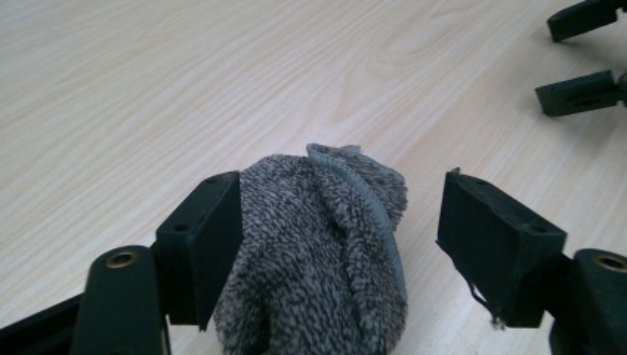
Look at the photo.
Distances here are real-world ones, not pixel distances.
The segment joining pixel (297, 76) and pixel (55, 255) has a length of 19.8 centimetres.
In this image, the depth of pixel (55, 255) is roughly 18.2 centimetres.
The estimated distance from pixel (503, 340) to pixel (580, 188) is 11.4 centimetres.
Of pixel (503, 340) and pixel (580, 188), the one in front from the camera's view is pixel (503, 340).
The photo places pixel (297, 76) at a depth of 25.5 centimetres.
